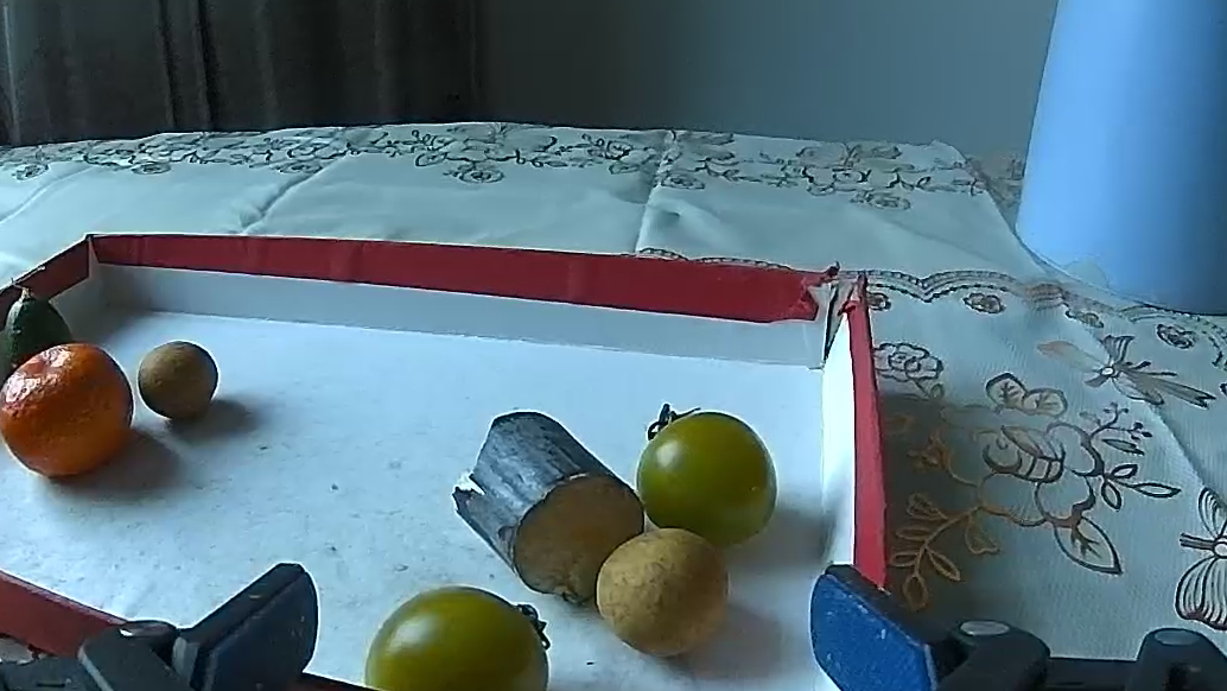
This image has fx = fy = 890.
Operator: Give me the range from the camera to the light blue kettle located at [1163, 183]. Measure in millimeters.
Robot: 350
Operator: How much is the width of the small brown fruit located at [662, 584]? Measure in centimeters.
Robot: 2.8
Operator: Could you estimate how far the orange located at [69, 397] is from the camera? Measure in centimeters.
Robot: 24.2
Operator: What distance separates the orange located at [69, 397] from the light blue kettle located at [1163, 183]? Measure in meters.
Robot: 0.462
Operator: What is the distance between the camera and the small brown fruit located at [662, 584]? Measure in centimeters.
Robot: 18.4
